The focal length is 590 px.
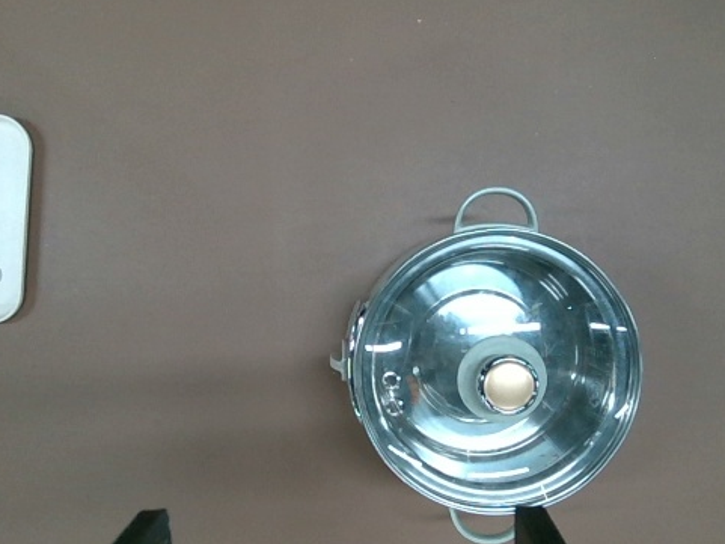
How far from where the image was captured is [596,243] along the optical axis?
60.2 cm

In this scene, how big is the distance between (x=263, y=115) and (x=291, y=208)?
101 mm

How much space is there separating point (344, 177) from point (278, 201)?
7.4cm

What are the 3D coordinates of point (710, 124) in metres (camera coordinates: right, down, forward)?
(0.361, -0.153, 0.597)

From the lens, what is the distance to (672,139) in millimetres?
599

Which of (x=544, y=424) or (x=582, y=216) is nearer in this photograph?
(x=544, y=424)

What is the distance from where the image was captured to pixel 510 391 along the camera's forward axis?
42.8cm

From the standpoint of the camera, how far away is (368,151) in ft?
2.016

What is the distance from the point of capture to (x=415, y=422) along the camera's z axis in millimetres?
547

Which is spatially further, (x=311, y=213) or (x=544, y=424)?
(x=311, y=213)

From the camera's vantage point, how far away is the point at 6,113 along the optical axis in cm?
63.2

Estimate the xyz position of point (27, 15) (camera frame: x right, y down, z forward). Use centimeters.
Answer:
(-34.9, -26.7, 63.2)

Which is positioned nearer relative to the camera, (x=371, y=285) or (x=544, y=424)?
(x=544, y=424)

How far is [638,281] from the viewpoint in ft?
1.969

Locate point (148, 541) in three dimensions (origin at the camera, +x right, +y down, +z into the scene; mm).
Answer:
(-49, 62, 132)

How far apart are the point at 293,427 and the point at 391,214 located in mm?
248

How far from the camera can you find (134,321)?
0.626 meters

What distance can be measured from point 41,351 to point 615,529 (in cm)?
64.7

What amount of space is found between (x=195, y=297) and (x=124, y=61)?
25.7cm

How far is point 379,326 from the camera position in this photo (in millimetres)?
500

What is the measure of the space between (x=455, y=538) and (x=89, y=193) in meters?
0.537
